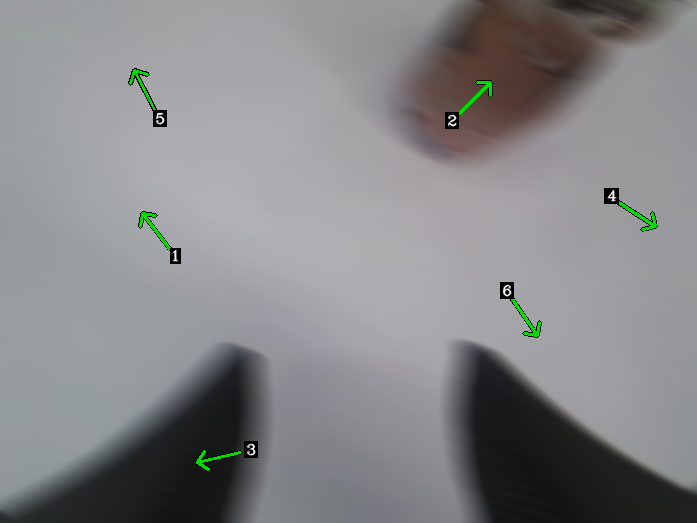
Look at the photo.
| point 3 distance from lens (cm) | 7.9 |
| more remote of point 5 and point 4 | point 4 |
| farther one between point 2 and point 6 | point 6 |
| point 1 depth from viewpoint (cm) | 25.3 |
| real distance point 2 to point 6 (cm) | 14.8 |
